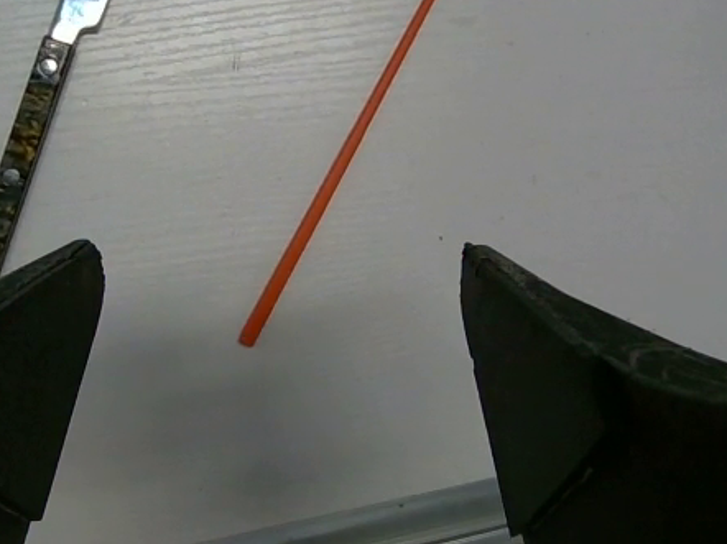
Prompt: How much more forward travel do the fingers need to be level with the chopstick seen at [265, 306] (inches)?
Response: Around 2.1 inches.

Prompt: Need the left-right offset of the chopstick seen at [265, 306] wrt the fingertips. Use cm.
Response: Left by 1.0 centimeters.

